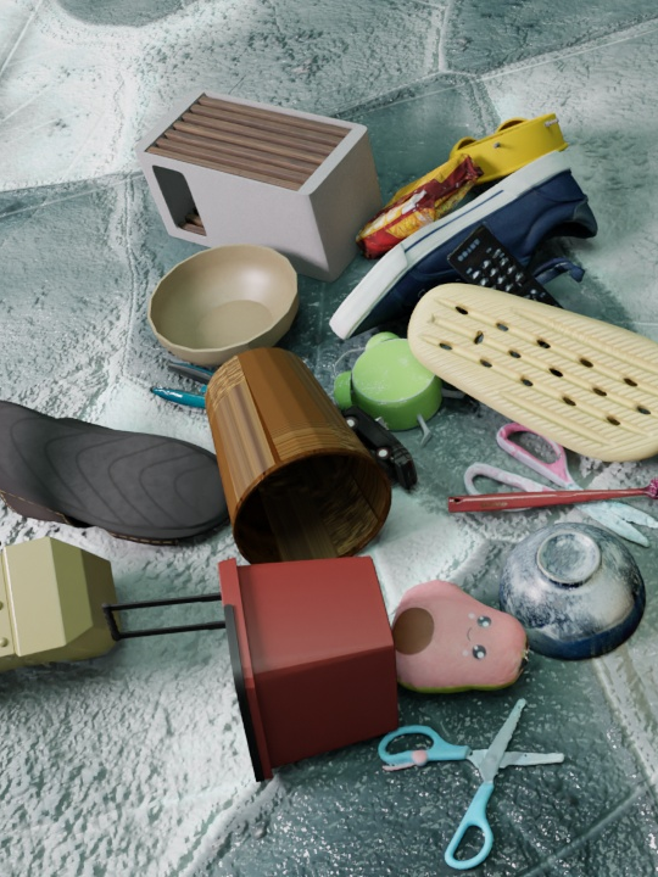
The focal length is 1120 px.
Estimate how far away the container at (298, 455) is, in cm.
94.9
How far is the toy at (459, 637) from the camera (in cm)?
84.5
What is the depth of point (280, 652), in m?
0.745
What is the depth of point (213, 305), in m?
1.092
